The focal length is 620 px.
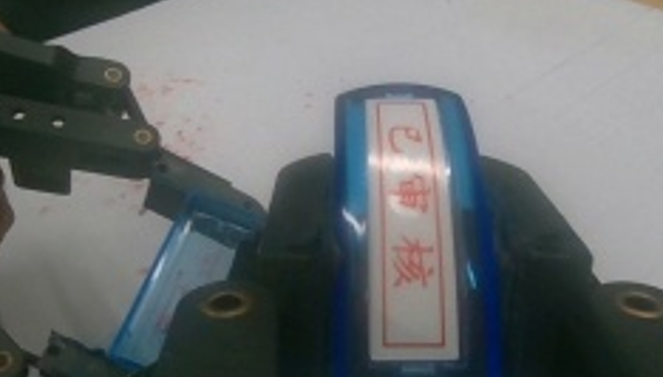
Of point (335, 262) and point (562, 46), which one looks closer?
point (335, 262)

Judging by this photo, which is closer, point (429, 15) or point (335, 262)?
point (335, 262)

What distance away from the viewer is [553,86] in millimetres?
347

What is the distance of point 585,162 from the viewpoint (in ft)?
0.972

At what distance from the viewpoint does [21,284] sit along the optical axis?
0.269 metres

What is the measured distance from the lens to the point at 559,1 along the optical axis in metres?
0.426

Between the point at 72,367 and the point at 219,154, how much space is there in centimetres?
18.8

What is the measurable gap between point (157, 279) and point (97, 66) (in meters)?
0.066

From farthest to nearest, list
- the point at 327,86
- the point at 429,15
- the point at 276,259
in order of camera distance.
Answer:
the point at 429,15, the point at 327,86, the point at 276,259

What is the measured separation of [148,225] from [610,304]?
0.251 metres

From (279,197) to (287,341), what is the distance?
0.022m

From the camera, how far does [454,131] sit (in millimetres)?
91

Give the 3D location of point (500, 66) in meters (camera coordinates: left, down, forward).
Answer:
(-0.102, -0.074, 0.369)

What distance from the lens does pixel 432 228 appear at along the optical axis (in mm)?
84

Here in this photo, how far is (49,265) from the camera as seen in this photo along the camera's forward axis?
10.88 inches

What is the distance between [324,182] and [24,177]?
0.463 ft

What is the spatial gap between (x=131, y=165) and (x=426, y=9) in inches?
11.97

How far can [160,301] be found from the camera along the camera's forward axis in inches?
6.44

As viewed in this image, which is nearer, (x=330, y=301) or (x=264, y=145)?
(x=330, y=301)

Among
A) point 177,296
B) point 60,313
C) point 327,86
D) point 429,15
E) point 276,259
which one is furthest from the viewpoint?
point 429,15

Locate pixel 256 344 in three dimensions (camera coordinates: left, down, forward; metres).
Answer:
(0.008, 0.016, 0.065)

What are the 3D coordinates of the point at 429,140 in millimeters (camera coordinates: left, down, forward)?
(-14, -7, 90)

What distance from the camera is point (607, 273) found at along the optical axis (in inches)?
9.61
